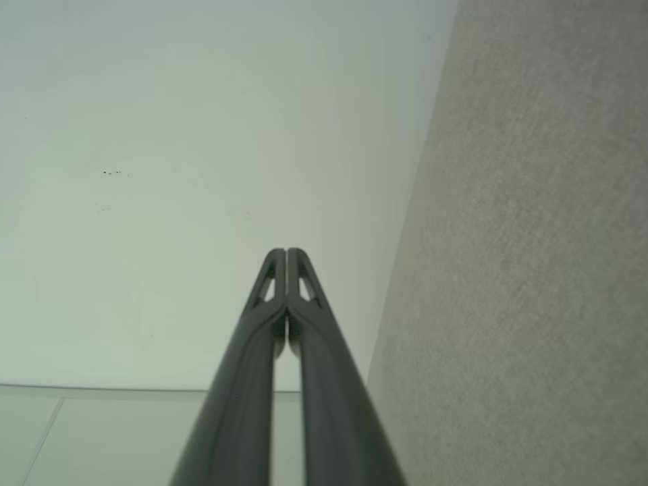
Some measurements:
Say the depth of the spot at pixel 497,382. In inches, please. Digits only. 9
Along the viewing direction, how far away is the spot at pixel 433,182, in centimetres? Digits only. 34
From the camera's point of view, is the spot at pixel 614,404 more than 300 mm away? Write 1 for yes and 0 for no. 0
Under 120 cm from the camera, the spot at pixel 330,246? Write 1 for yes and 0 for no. 1
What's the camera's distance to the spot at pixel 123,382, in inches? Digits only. 37
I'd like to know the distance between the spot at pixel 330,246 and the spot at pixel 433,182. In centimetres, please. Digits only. 37
